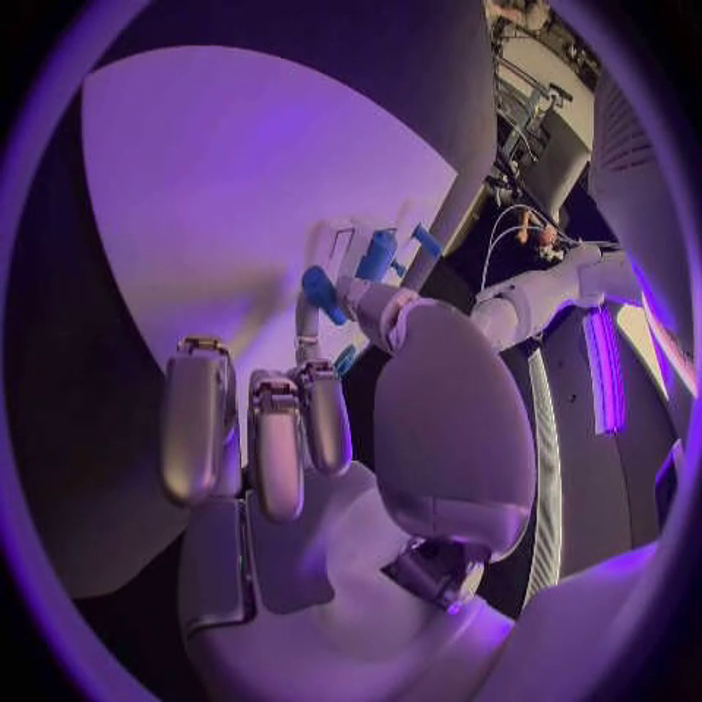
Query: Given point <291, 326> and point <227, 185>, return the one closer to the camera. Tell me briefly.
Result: Point <227, 185>.
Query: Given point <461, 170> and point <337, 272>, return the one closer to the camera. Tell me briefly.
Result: Point <337, 272>.
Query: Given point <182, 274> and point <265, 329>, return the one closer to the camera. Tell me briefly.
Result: Point <182, 274>.
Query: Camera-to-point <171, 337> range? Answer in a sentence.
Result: It's about 78 mm away.
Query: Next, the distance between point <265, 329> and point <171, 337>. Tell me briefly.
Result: Roughly 72 mm in a straight line.
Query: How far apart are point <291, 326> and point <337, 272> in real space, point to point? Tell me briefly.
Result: Best guess: 56 mm.
